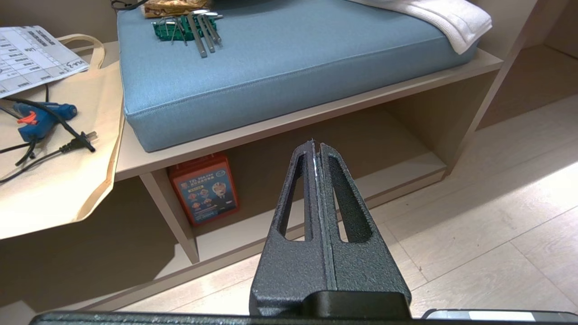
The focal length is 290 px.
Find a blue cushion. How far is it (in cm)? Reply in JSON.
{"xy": [312, 51], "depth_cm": 51.5}
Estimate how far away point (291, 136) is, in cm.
101.5
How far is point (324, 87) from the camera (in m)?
0.54
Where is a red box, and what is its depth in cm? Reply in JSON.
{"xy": [201, 178], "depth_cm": 68.5}
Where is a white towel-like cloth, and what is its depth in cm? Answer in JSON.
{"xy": [460, 18], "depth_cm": 57.6}
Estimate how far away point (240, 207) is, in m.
0.82
